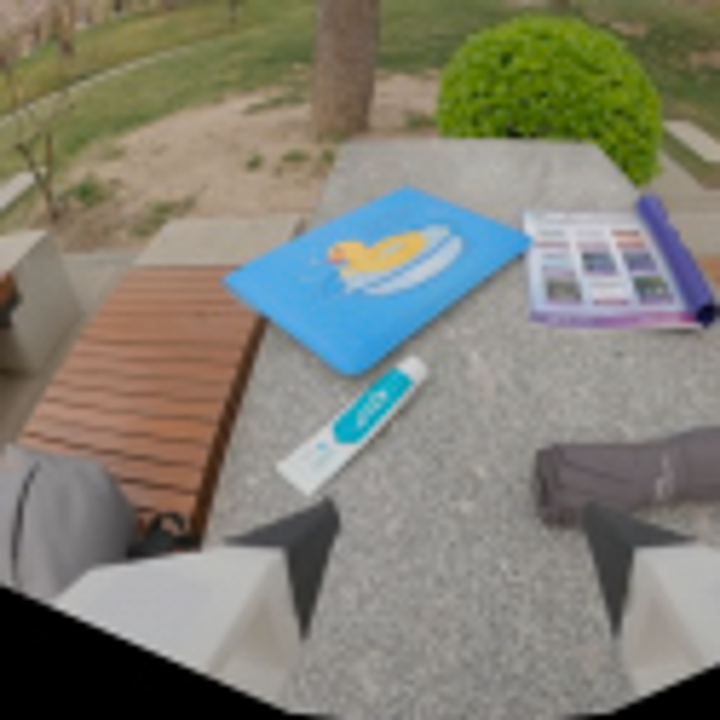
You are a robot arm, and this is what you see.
Query: Say the depth of pixel (400, 705). Measure in centimeters. No need to be exact. Just the number.
Result: 27
Query: Say the depth of pixel (584, 469). Measure in centimeters. No need to be exact. Just the number.
Result: 34
Query: Say the depth of pixel (567, 302). Measure in centimeters. No need to be exact. Just the number.
Result: 56
Query: Say the depth of pixel (555, 95). Measure in centimeters. No need to be exact. Just the number.
Result: 161
Query: Say the depth of pixel (365, 290). Measure in centimeters. No need to be exact. Just the number.
Result: 58
